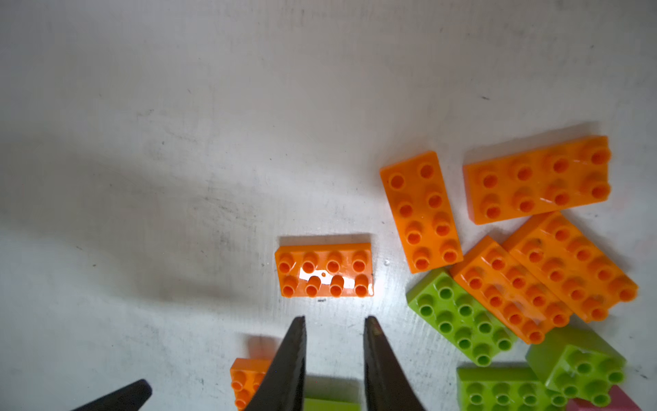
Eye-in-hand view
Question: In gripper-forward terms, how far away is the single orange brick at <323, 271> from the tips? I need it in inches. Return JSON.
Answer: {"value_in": 2}

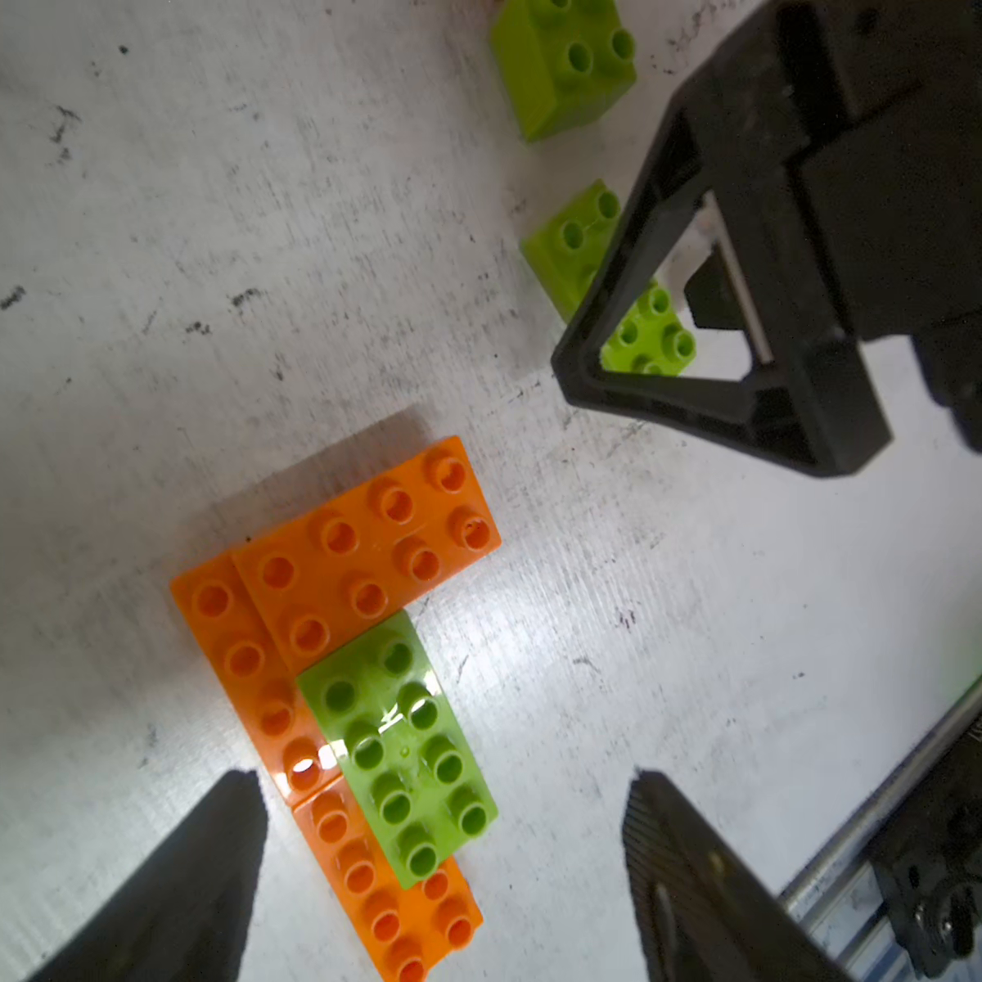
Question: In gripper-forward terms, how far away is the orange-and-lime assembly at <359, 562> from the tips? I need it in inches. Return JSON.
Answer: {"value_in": 2}

